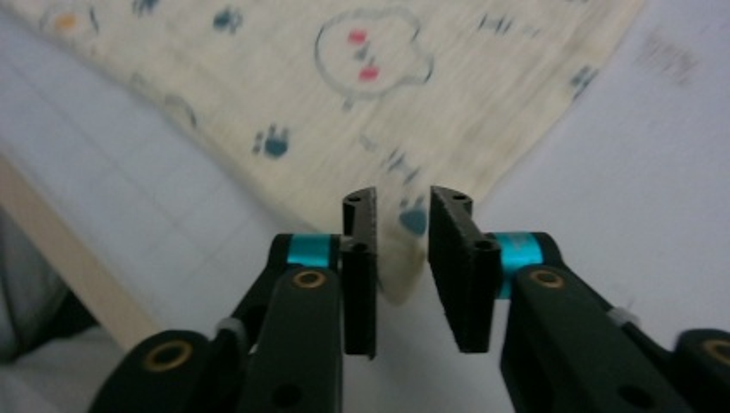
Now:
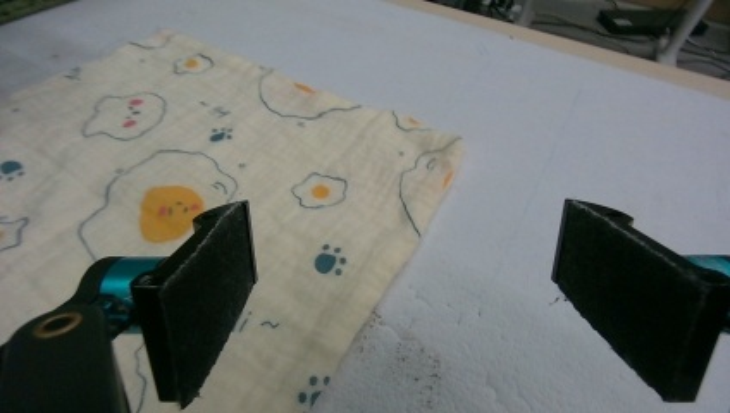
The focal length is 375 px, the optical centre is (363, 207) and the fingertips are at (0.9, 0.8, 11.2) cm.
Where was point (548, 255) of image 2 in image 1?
out of view
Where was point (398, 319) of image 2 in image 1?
[645, 28]
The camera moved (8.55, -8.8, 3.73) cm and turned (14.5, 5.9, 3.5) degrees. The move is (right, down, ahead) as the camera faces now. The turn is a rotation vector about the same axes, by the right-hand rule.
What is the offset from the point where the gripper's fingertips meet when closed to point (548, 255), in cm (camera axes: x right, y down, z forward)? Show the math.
Same point in image 1: out of view, so can't triangulate
Estimated depth: about 18.2 cm
Right of the camera = (x - centre x) * depth / focal length = (548 - 363) * 18.2 / 375 = 9.0 cm
Down from the camera = (y - centre y) * depth / focal length = (255 - 207) * 18.2 / 375 = 2.3 cm
From the fingertips = (right, down, depth) - fingertips = (9.0, 2.3, 18.2) - (0.9, 0.8, 11.2) = (8.1, 1.5, 7.0) cm
Between the fingers? no
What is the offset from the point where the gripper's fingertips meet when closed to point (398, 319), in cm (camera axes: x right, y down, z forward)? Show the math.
Same point in image 1: (645, 28)
Lens distortion: small
Corrected for the turn = (645, 28) rotated by (-14.5, -5.9, -3.5) degrees = (562, 128)
Shift in y = 128 - 319 = -191 px
Pixels from centre = 128 - 207 = -79 px
Depth = (focal length * move down - pixels from centre * move ahead) / shift = (375 * (-8.8) - (-79) * 3.73) / (-191) = (-3300 - (-294.67)) / (-191) = -3005.33 / (-191) = 15.7 cm
Right of the camera = (x - centre x) * depth / focal length = (398 - 363) * 15.7 / 375 = 1.5 cm
Down from the camera = (y - centre y) * depth / focal length = (319 - 207) * 15.7 / 375 = 4.7 cm
From the fingertips = (right, down, depth) - fingertips = (1.5, 4.7, 15.7) - (0.9, 0.8, 11.2) = (0.6, 3.9, 4.5) cm
Between the fingers? no
